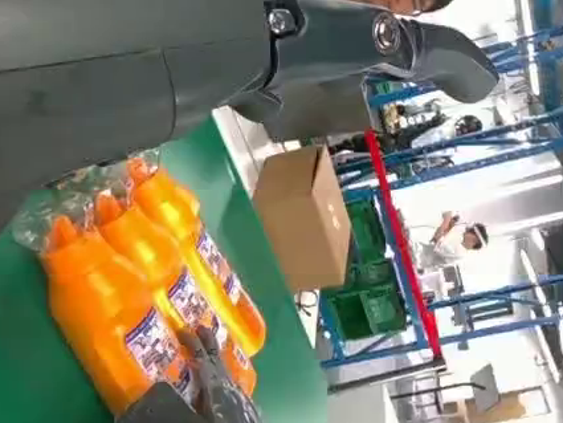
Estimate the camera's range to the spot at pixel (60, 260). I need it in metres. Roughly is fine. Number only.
0.45
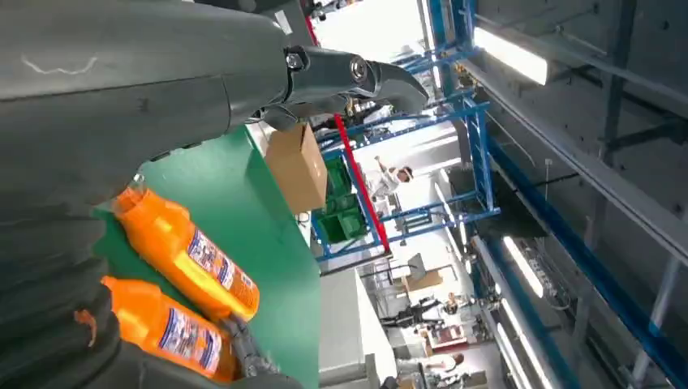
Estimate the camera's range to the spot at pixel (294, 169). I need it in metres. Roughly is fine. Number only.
0.99
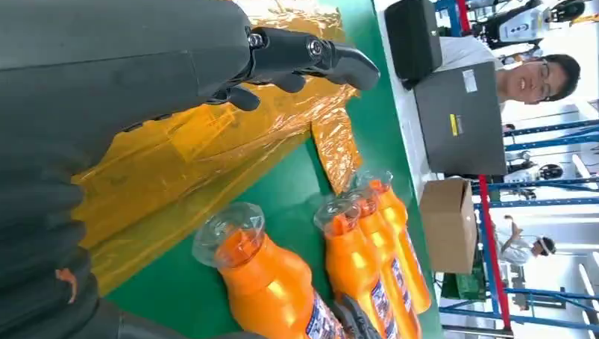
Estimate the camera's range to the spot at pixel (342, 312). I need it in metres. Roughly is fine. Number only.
0.36
